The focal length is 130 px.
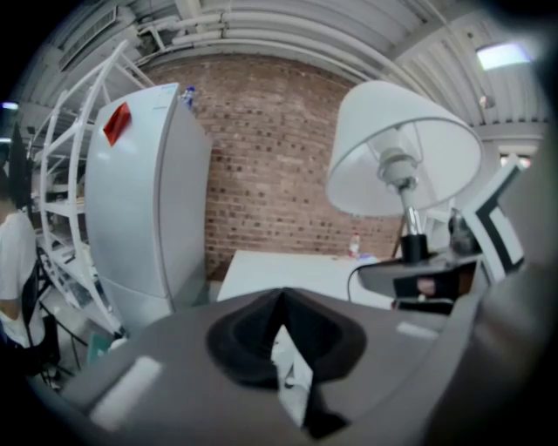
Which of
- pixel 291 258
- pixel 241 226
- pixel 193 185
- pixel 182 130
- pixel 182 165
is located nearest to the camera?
pixel 182 130

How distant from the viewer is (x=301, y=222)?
1066 millimetres

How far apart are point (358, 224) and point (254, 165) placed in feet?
3.531

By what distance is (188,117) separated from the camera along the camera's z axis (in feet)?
1.374

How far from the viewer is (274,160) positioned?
93.7cm

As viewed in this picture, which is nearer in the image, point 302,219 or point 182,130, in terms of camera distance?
point 182,130

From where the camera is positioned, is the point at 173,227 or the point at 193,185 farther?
the point at 193,185

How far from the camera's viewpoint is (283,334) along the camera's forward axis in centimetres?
38.4

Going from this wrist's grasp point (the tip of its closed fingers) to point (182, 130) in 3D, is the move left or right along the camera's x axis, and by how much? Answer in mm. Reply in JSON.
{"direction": "left", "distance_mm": 418}

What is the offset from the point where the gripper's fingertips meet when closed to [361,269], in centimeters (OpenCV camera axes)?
(8.2, -0.2, 1.8)

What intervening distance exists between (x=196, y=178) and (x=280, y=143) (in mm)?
649

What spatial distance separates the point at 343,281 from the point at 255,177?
2.967 feet

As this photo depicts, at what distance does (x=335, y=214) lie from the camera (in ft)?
3.607

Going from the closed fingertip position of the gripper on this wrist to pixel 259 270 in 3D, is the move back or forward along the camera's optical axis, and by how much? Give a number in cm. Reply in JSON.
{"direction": "forward", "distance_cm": 57.6}

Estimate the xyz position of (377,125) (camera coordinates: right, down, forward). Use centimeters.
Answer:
(8.0, -8.0, 7.8)

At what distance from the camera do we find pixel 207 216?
0.942 m

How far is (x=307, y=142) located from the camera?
0.942 metres

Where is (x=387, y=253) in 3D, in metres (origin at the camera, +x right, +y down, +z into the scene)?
(1.302, 0.359, 1.315)

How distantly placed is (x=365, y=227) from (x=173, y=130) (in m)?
1.559

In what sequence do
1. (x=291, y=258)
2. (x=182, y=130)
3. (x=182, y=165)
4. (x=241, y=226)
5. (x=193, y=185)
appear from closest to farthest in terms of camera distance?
1. (x=182, y=130)
2. (x=182, y=165)
3. (x=193, y=185)
4. (x=291, y=258)
5. (x=241, y=226)

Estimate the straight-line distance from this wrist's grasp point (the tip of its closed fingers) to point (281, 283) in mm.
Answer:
547

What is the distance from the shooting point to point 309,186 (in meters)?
1.017

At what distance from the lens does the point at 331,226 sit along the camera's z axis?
1.116 m

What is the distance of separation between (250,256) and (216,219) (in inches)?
16.25

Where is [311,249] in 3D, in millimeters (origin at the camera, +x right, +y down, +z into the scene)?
(280, 231, 1131)

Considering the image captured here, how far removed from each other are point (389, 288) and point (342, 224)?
3.736 ft

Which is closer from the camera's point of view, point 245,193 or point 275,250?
point 245,193
